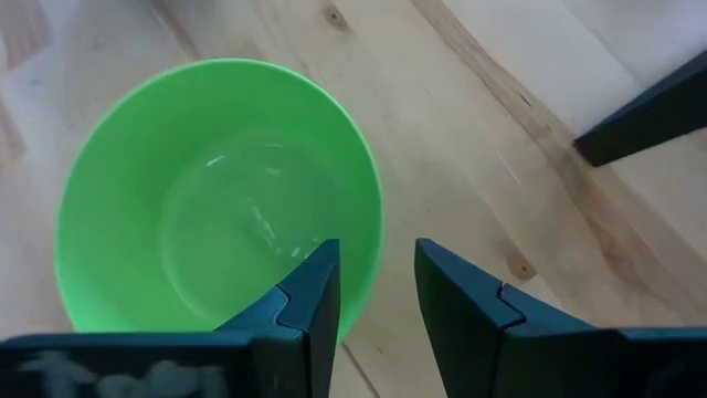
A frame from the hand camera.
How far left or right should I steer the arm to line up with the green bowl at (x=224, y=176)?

0.071m left.

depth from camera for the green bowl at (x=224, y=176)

0.171m.

